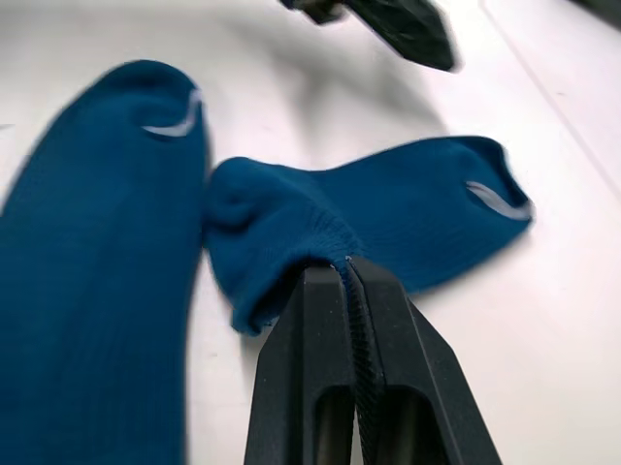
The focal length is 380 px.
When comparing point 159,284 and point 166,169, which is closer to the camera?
point 159,284

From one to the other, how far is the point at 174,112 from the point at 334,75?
11.1 cm

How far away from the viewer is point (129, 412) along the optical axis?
0.359 ft

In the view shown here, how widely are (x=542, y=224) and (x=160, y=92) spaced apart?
21.7cm

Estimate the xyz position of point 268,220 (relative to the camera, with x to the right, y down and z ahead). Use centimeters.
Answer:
(-1.4, -0.4, 13.4)

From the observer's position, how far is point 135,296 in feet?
0.421

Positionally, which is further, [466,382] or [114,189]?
[114,189]

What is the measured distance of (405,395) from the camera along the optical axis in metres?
0.058

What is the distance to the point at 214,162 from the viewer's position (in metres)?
0.182

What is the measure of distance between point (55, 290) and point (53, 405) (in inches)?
1.46

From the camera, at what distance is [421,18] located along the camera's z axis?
19.7 centimetres

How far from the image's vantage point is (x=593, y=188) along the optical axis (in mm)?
238

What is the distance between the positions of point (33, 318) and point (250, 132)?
0.415 feet

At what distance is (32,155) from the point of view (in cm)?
15.7

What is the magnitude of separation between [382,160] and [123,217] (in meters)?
0.127

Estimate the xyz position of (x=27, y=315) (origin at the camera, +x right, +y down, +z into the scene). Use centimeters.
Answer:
(-8.9, 2.6, 11.9)

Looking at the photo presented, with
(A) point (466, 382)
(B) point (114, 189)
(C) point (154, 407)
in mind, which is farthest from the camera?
(B) point (114, 189)

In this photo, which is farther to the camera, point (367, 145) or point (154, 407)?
point (367, 145)

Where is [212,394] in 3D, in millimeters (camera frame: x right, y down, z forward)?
(-31, 53, 123)

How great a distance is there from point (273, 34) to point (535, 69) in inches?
8.87

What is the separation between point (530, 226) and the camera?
0.198 meters

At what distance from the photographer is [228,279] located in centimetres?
13.3

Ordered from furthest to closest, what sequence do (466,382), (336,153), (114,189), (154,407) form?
(336,153)
(114,189)
(154,407)
(466,382)
